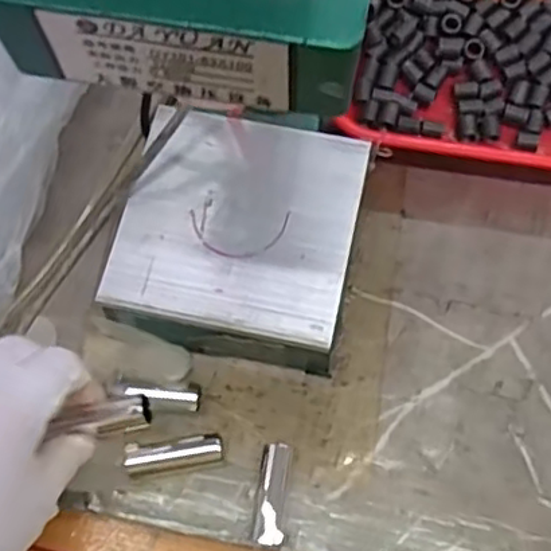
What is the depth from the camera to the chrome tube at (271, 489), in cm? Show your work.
Edges: (277, 442), (267, 547)
True size across the line of sight ≈ 5.4 cm
Apparent size = √((277 − 267)² + (547 − 442)²) = 105 px
Focal length ≈ 760 px
Depth = focal length × true size / apparent size = 760 × 5.4 / 105 = 39.1 cm
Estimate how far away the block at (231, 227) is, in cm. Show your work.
Edges: (120, 218), (349, 263)
True size across the line of sight ≈ 12.8 cm
Apparent size = √((349 − 120)² + (263 − 218)²) = 233 px
Depth = focal length × true size / apparent size = 760 × 12.8 / 233 = 41.8 cm
